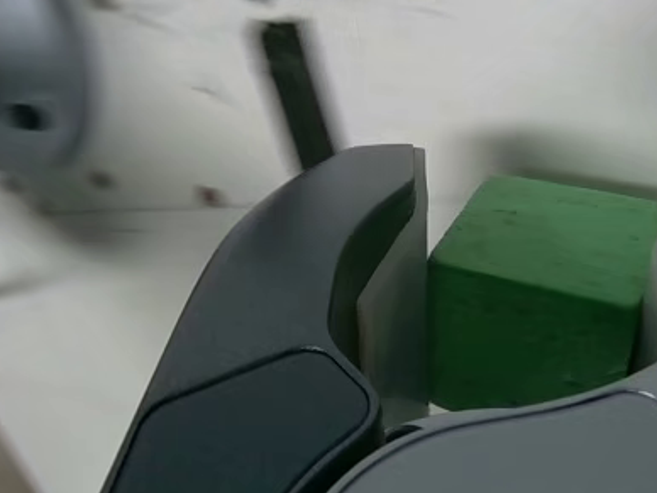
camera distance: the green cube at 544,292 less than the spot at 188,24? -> yes
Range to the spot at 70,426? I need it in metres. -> approx. 0.366m
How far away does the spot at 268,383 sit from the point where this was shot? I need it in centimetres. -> approx. 7.4cm
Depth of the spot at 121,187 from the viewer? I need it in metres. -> approx. 0.247m
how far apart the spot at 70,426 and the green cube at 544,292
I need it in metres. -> approx. 0.321m
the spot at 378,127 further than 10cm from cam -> yes
